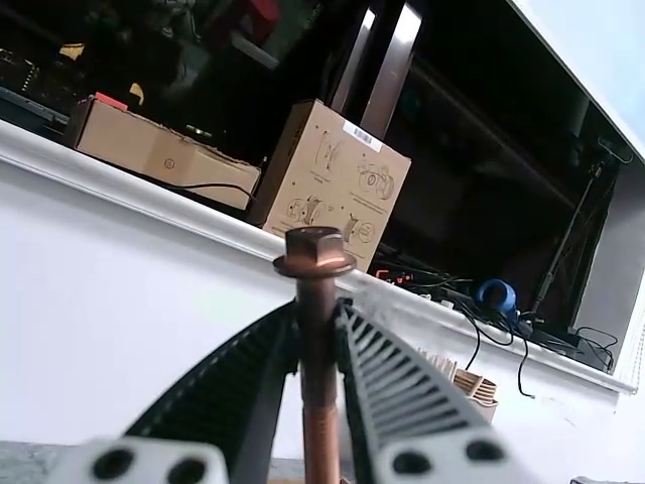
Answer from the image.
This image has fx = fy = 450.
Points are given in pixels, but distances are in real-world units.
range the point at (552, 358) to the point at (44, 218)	84 cm
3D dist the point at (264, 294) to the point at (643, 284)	96 cm
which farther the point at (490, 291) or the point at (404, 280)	the point at (490, 291)
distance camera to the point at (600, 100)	90 cm
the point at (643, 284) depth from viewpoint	105 cm
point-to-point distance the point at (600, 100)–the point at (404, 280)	57 cm
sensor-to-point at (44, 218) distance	40 cm
